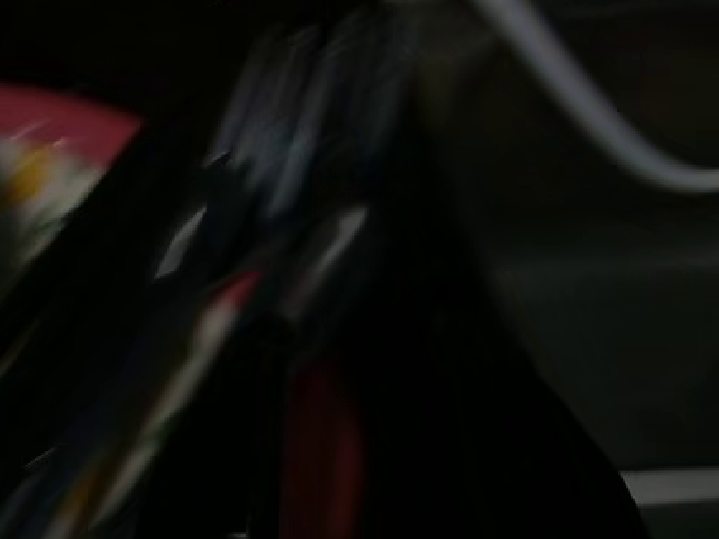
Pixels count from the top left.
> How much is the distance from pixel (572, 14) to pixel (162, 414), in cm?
Roughly 26.6 cm.
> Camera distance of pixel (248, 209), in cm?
I'd say 15.7 cm.
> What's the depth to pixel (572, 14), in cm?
About 30.8 cm from the camera.
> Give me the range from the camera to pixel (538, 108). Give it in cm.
Looks like 32.7 cm.
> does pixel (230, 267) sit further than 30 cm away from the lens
no
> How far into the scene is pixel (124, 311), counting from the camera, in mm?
Pixel (124, 311) sits about 142 mm away.
